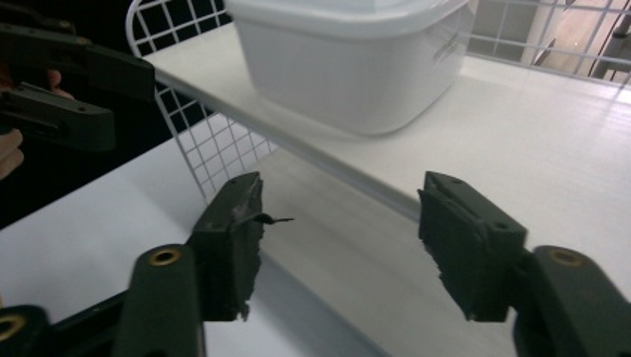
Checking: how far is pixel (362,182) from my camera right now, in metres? It's roughly 0.163m from the lens.
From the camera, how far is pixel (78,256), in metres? Pixel (78,256) sits about 0.394m away.
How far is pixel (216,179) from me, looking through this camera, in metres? The depth is 0.464m.
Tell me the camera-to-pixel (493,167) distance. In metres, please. About 0.156m.
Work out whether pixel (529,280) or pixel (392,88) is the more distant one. I'd go with pixel (392,88).
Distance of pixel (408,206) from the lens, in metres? 0.141m or so.
